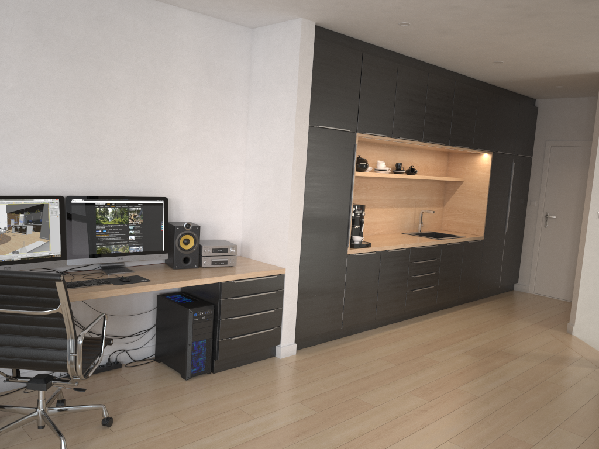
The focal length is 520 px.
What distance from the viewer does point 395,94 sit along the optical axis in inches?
192

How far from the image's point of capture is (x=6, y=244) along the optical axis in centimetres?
314

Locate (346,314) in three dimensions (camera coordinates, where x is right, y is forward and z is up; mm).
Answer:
(435, 4795, -835)

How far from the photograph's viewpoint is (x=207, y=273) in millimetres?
3815

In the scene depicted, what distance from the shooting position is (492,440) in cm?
315

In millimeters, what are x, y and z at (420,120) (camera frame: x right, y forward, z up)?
(1225, 5234, 1048)

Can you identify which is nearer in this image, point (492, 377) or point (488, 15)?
point (488, 15)

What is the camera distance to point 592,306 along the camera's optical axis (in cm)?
540

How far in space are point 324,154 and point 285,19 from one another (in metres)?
1.10

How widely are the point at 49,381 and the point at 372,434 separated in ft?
6.11

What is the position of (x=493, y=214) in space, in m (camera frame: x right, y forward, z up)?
(2.48, 6.63, 0.12)

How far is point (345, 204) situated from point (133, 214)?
5.99ft

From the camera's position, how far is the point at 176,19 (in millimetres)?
3894

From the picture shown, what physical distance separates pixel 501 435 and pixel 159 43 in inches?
139

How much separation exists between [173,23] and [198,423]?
2.83m

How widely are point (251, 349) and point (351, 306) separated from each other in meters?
1.19

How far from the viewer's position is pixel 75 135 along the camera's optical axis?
349 cm

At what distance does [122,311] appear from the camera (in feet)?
12.7

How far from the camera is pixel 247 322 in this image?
3969mm

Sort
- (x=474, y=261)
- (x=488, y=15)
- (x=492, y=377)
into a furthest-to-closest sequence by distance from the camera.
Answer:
(x=474, y=261)
(x=492, y=377)
(x=488, y=15)

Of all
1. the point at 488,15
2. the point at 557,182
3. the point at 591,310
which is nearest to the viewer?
the point at 488,15

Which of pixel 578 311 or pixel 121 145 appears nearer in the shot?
pixel 121 145
